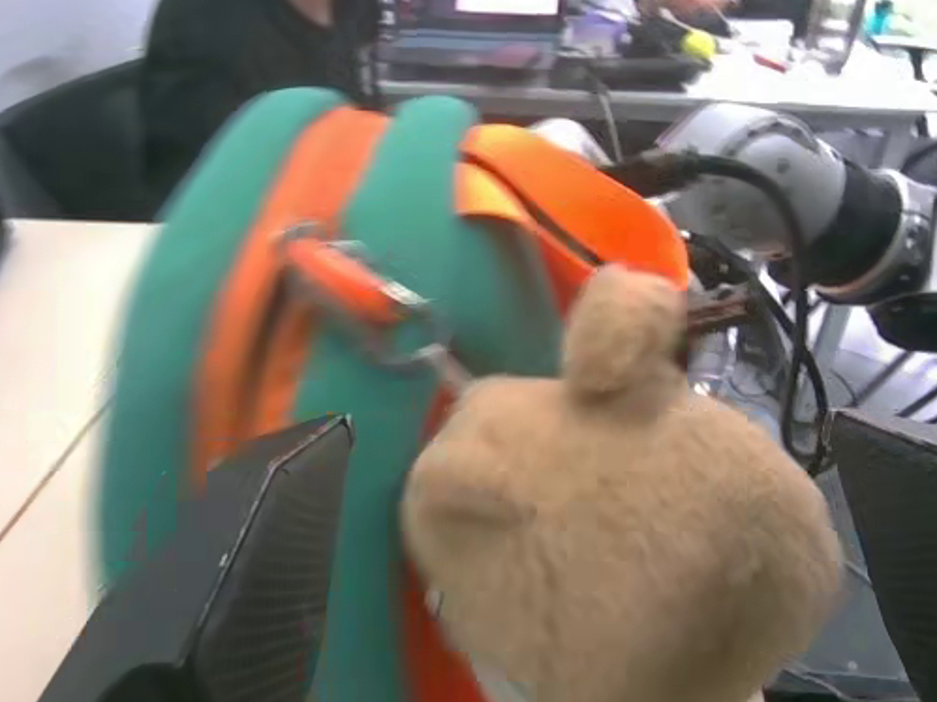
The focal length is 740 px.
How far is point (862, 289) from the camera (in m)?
0.355
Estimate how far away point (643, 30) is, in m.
1.022
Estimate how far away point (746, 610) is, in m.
0.119
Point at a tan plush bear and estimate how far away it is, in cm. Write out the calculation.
Pixel: (626, 554)
Edge pixels: (448, 643), (758, 430)
Size in pixels = sqrt((758 - 448)^2 + (643 - 430)^2) = 376 px
Real size ≈ 6.6 cm
Depth = focal length * real size / size in pixels = 740 * 6.6 / 376 = 13.0 cm
